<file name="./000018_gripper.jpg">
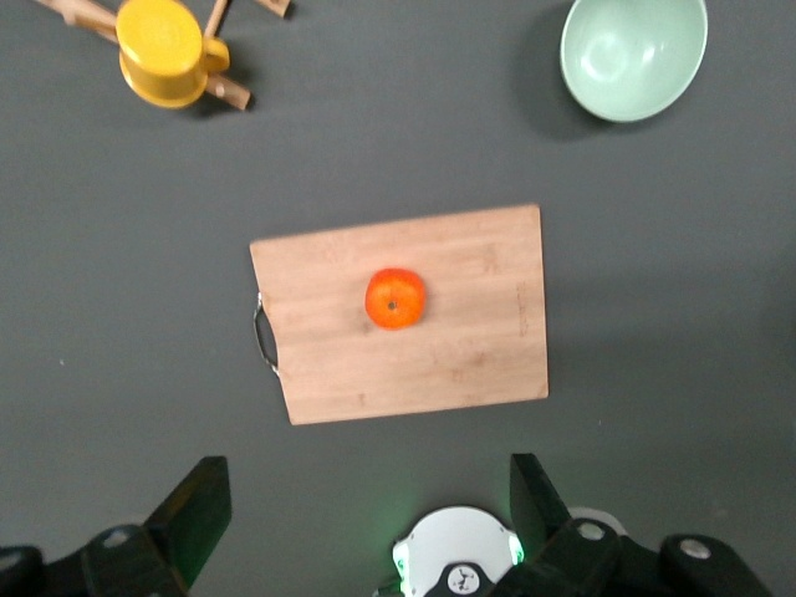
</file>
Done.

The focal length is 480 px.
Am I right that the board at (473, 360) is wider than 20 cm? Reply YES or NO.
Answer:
YES
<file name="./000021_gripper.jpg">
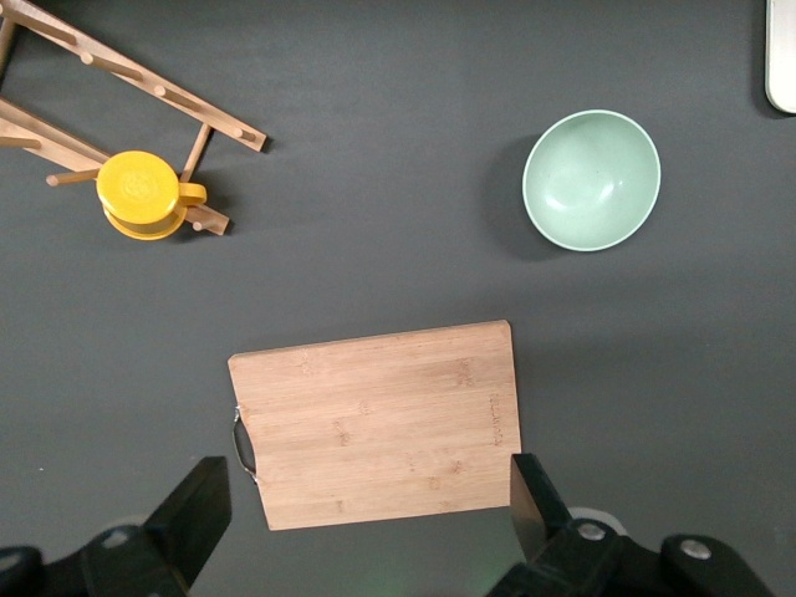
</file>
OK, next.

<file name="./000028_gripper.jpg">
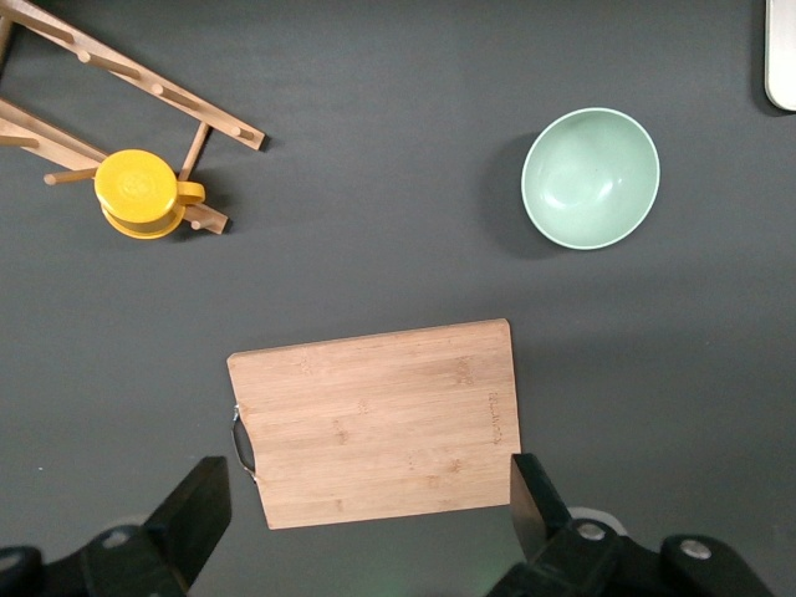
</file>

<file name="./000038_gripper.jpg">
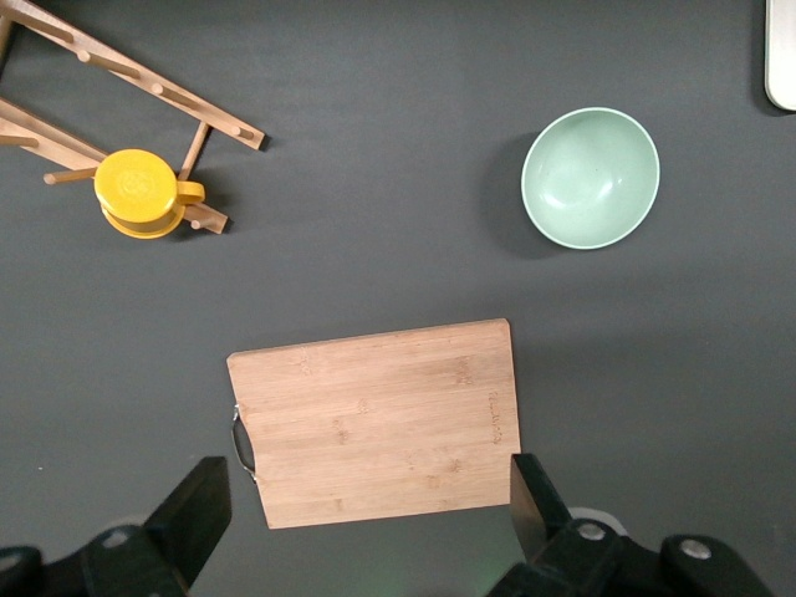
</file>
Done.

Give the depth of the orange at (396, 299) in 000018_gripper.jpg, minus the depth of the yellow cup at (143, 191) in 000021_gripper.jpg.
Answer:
7.6 cm
